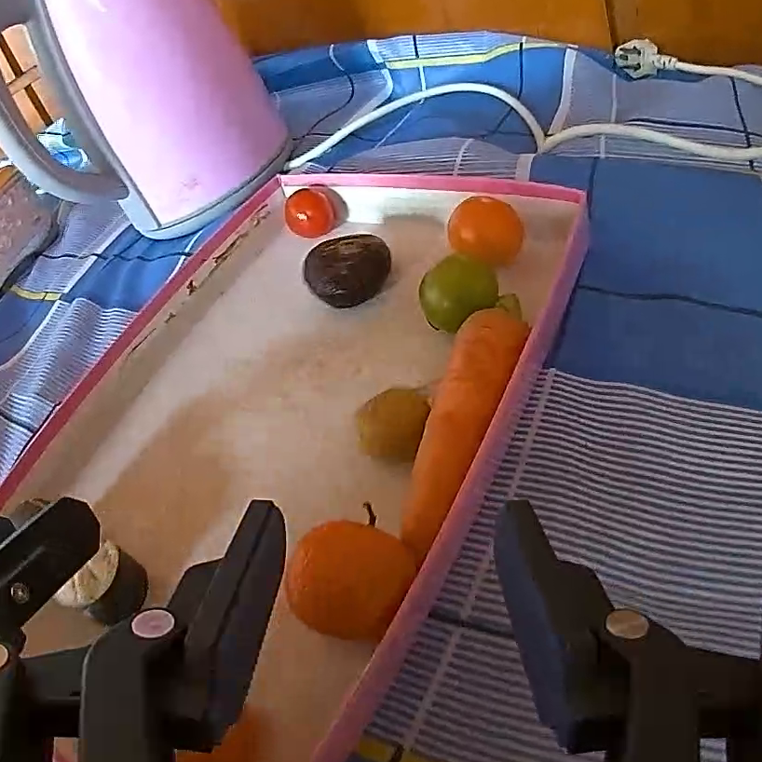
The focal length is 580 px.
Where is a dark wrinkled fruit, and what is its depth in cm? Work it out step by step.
Location: (346, 271)
Endpoints: (306, 283), (391, 258)
Span in the image = √((391 − 306)² + (283 − 258)²) = 89 px
True span ≈ 4.2 cm
Distance = focal length × true span ÷ span in the image = 580 × 4.2 ÷ 89 = 27.4 cm
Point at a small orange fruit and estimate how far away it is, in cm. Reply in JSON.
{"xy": [351, 574], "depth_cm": 14.9}
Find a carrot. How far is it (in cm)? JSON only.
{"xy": [491, 338], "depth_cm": 19.8}
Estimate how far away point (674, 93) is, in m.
0.327
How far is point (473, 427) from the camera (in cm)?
17.8
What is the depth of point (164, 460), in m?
0.239
